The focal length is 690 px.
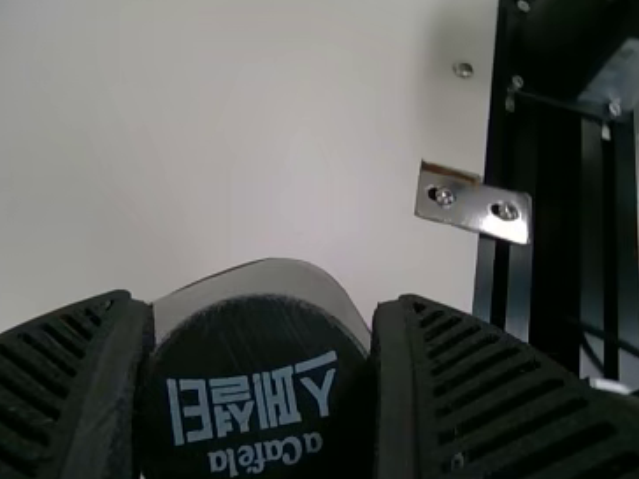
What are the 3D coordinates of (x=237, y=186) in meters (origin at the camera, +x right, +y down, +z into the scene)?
(-0.044, -0.028, 0.369)

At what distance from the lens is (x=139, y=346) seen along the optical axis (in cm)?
11.0

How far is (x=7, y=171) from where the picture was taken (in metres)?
0.346

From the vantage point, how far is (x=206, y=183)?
366 mm

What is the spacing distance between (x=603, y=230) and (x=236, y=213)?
0.729ft

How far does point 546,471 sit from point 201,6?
0.386 metres

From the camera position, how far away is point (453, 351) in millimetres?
106

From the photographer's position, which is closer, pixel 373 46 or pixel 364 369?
pixel 364 369

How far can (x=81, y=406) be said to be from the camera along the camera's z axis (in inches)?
3.64

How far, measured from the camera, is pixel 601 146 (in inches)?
17.42

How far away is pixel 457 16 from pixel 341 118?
122 millimetres

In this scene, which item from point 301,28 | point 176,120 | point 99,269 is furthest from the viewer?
point 301,28

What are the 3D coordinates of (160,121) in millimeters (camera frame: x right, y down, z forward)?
(-87, -64, 376)

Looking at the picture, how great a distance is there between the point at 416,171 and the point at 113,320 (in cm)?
30.3

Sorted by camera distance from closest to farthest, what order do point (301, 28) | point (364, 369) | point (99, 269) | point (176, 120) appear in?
point (364, 369) → point (99, 269) → point (176, 120) → point (301, 28)

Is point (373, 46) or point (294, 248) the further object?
point (373, 46)

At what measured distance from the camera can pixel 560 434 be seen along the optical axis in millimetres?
85

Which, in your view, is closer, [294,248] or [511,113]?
[294,248]

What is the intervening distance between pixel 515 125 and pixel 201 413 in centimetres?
37.1

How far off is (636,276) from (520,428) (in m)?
0.357

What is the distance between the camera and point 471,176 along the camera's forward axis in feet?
1.327

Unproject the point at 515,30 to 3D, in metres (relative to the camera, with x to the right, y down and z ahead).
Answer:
(0.131, -0.140, 0.462)

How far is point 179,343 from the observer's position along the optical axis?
0.108 metres
